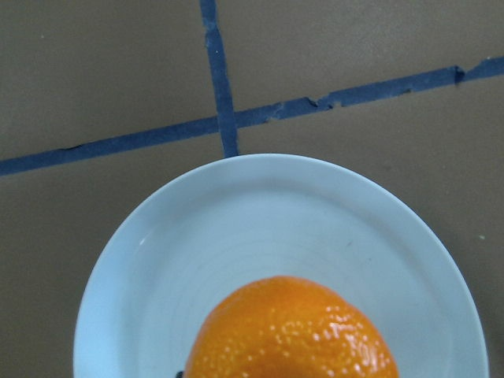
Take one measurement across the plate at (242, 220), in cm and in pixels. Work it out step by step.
Real size ≈ 17.1 cm
Edges: (95, 266), (456, 266)
Size in pixels = 456 - 95 = 361 px
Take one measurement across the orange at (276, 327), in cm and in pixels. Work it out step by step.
Real size ≈ 6.2 cm
Edges: (201, 327), (374, 327)
Size in pixels = 374 - 201 = 173 px
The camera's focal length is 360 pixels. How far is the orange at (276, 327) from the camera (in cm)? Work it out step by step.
Depth = focal length * real size / size in pixels = 360 * 6.2 / 173 = 12.9 cm
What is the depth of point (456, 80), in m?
0.192
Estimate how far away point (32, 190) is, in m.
0.220
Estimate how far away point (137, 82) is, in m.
0.221
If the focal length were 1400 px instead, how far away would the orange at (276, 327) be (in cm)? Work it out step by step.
Depth = focal length * real size / size in pixels = 1400 * 6.2 / 173 = 50.2 cm
